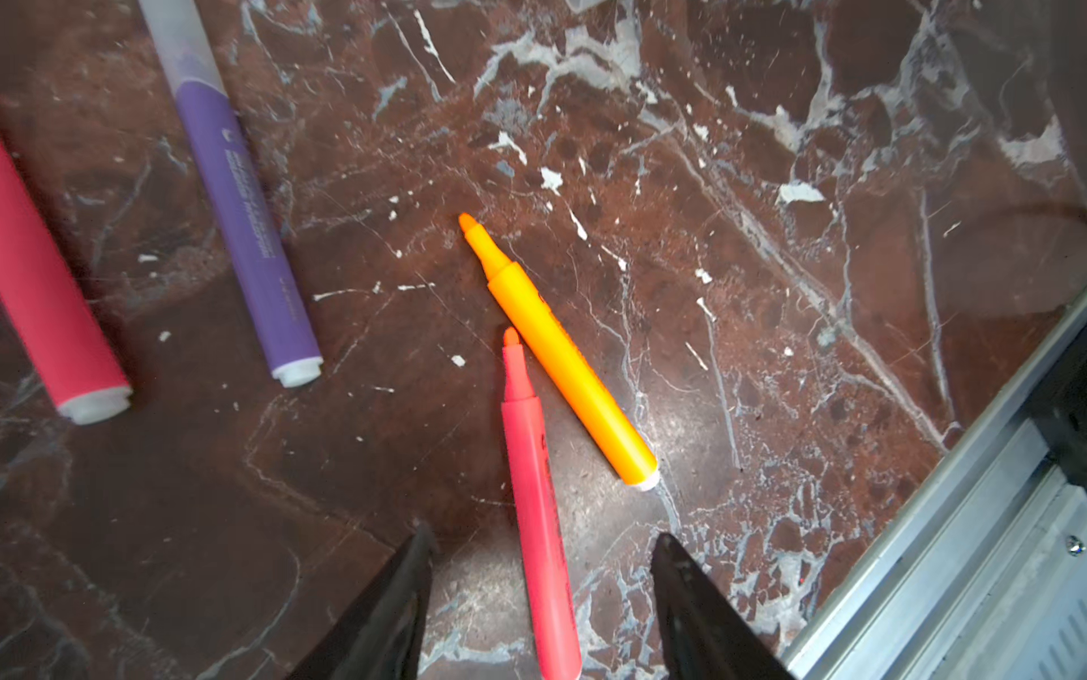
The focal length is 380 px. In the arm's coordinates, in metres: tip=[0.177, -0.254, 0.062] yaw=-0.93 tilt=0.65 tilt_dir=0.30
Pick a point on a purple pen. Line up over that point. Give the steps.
Purple pen: at (183, 48)
Spot straight below the gripper: (510, 500)
Error right in the picture: about -0.115 m
Error up in the picture: about 0.147 m
Picture right, in the arm's axes = (cos(yaw), sin(yaw)) = (cos(-0.93), sin(-0.93)) = (0.598, -0.802)
Picture up, in the arm's axes = (-sin(yaw), cos(yaw)) = (0.802, 0.598)
Move = error right * picture right + error up * picture up = -0.115 * (0.598, -0.802) + 0.147 * (0.802, 0.598) = (0.049, 0.180) m
New position = tip + move = (0.177, -0.254) + (0.049, 0.180) = (0.226, -0.074) m
Length of the move = sqrt(0.049^2 + 0.180^2) = 0.187 m
Lined up to begin with (within 0.02 m)? 0.187 >= 0.02, so no
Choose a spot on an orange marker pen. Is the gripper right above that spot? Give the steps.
Orange marker pen: at (620, 442)
Spot straight below the gripper: (510, 500)
Error right in the picture: about 0.042 m
Error up in the picture: about 0.019 m
Picture right, in the arm's axes = (cos(yaw), sin(yaw)) = (cos(-0.93), sin(-0.93)) = (0.598, -0.802)
Picture up, in the arm's axes = (-sin(yaw), cos(yaw)) = (0.802, 0.598)
Move = error right * picture right + error up * picture up = 0.042 * (0.598, -0.802) + 0.019 * (0.802, 0.598) = (0.040, -0.022) m
New position = tip + move = (0.177, -0.254) + (0.040, -0.022) = (0.217, -0.276) m
Length of the move = sqrt(0.040^2 + (-0.022)^2) = 0.046 m
Lined up (within 0.02 m)? 0.046 >= 0.02, so no
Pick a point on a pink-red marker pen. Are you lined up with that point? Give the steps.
Pink-red marker pen: at (522, 412)
Spot straight below the gripper: (510, 500)
Error right in the picture: about 0.003 m
Error up in the picture: about 0.030 m
Picture right, in the arm's axes = (cos(yaw), sin(yaw)) = (cos(-0.93), sin(-0.93)) = (0.598, -0.802)
Picture up, in the arm's axes = (-sin(yaw), cos(yaw)) = (0.802, 0.598)
Move = error right * picture right + error up * picture up = 0.003 * (0.598, -0.802) + 0.030 * (0.802, 0.598) = (0.026, 0.016) m
New position = tip + move = (0.177, -0.254) + (0.026, 0.016) = (0.203, -0.238) m
Length of the move = sqrt(0.026^2 + 0.016^2) = 0.031 m
Lined up (within 0.02 m)? 0.031 >= 0.02, so no
